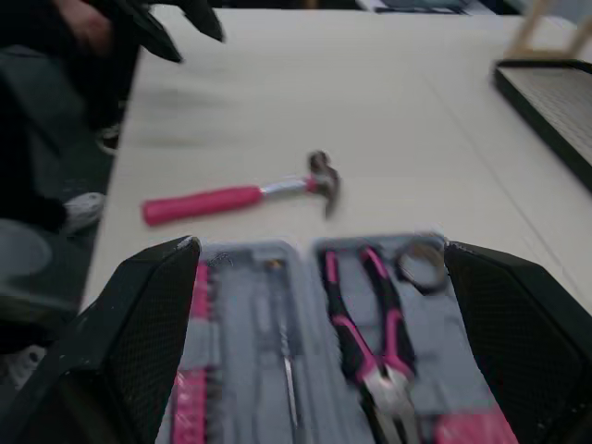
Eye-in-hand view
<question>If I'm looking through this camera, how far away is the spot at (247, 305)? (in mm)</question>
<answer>252 mm.</answer>
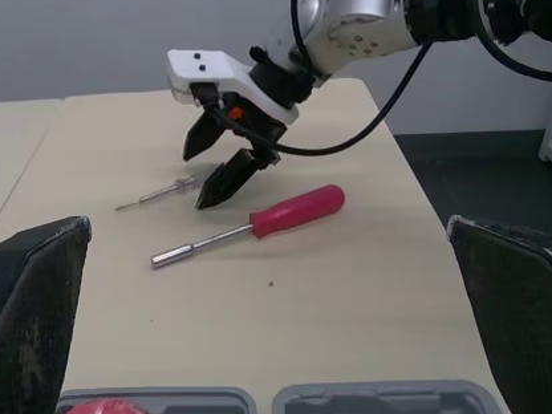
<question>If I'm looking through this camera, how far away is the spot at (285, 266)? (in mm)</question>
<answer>401 mm.</answer>
